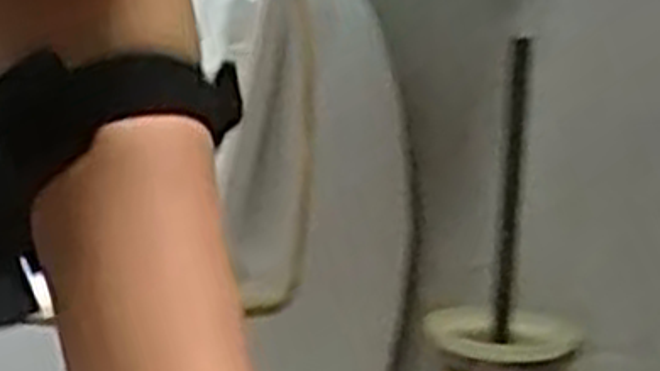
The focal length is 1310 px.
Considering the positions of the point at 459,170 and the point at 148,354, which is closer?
the point at 148,354

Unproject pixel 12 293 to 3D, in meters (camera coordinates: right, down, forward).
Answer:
(-0.103, 0.035, 0.418)

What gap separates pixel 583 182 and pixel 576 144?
0.033 meters

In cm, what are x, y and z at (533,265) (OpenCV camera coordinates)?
(17.8, 7.0, 114.7)

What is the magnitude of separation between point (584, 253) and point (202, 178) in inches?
30.82

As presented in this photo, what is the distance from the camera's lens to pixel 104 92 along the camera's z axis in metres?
0.385

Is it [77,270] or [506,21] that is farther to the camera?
[506,21]

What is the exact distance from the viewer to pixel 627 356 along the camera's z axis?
1083 millimetres

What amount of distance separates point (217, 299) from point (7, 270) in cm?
9.3

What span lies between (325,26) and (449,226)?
7.87 inches

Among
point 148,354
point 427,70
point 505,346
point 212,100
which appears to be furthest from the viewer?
point 427,70

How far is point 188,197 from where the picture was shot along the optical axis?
0.375m

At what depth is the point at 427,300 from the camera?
3.721 feet

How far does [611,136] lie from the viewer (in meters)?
1.113

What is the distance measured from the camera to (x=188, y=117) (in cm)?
39.0

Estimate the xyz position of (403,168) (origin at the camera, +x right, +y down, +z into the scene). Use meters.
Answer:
(0.067, -0.015, 1.192)

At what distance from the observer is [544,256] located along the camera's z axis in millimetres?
1144

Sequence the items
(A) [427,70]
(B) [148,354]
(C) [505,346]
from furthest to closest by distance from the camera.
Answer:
(A) [427,70] > (C) [505,346] > (B) [148,354]

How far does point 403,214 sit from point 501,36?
181 mm

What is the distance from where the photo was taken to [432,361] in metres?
1.122

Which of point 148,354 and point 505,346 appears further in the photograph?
point 505,346

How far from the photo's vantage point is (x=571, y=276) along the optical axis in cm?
112.4

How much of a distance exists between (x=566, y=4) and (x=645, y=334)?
277 millimetres
